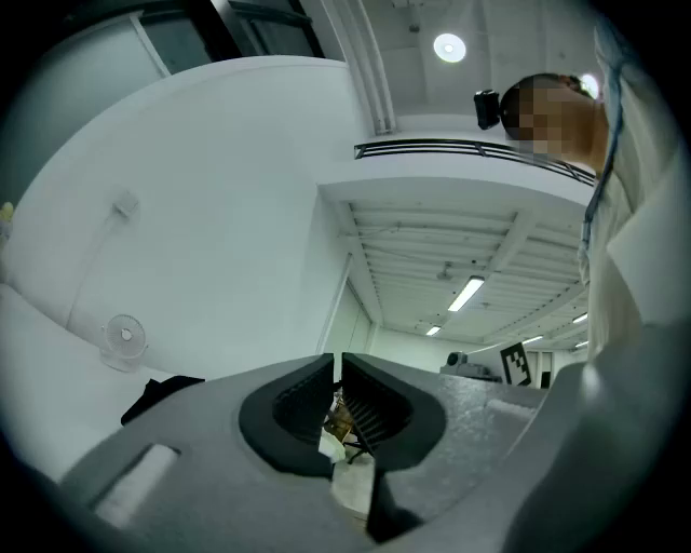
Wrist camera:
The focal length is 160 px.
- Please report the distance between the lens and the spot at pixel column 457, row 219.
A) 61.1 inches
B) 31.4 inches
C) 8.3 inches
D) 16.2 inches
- A
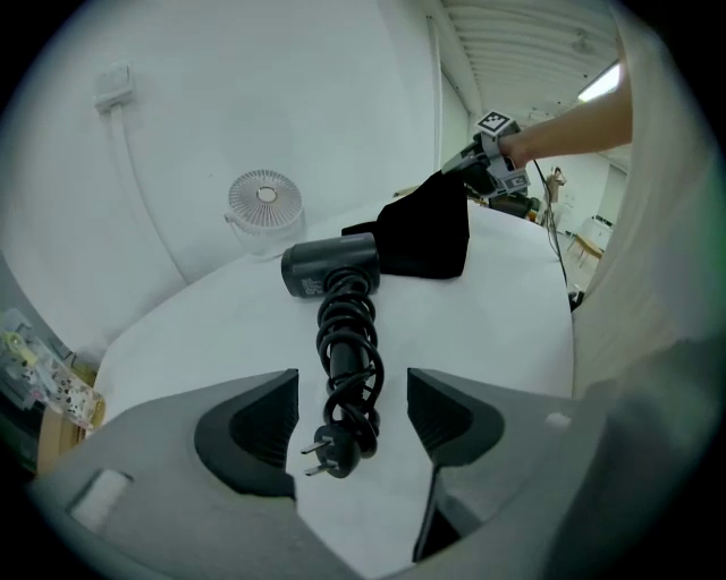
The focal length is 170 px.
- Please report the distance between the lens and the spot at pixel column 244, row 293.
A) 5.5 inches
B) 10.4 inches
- B
